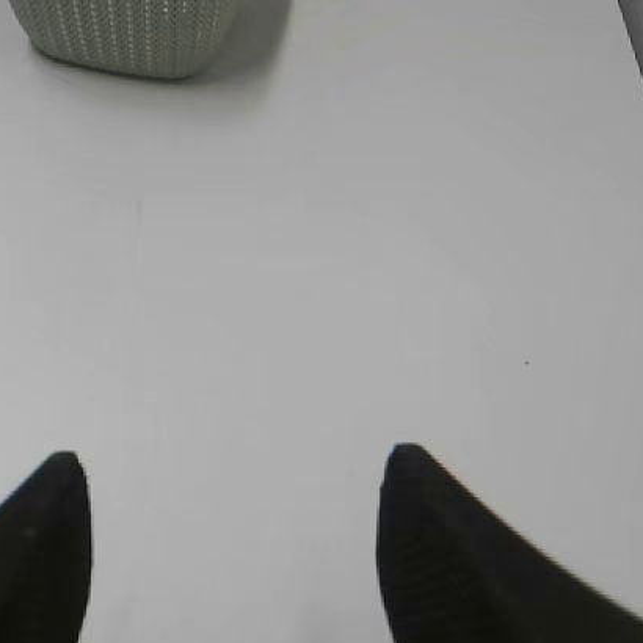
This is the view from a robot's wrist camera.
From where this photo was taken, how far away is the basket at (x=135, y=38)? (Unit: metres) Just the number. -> 0.446
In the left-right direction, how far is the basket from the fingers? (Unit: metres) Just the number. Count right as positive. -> -0.053
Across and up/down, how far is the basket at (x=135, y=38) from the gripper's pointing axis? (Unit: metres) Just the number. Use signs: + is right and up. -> -0.053, 0.052
